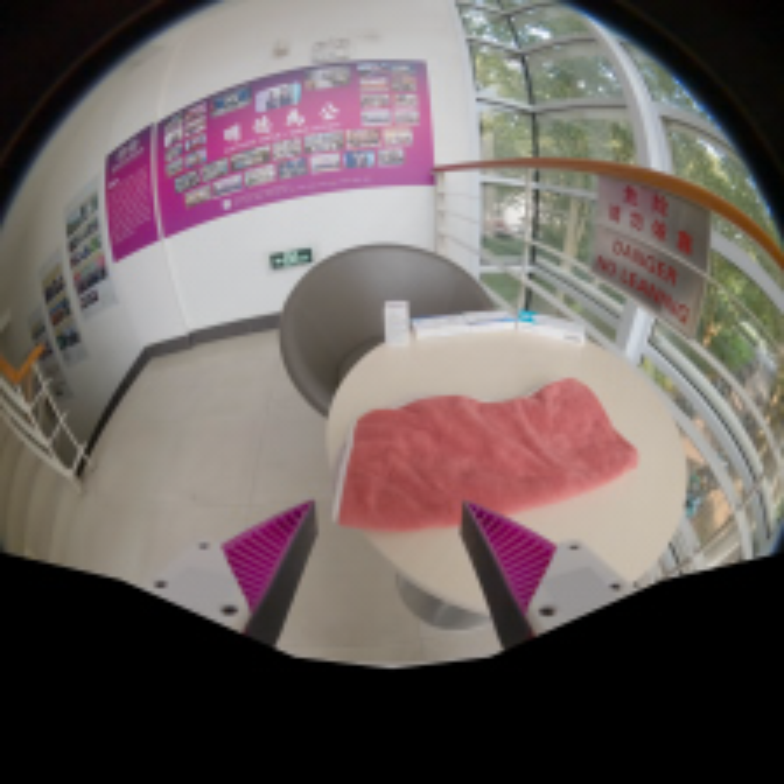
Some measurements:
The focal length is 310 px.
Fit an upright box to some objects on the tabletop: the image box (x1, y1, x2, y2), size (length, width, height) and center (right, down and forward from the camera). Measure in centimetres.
1. red towel: [340, 378, 637, 528], [36.1, 16.1, 3.5], [12.5, 6.8, 34.1] cm

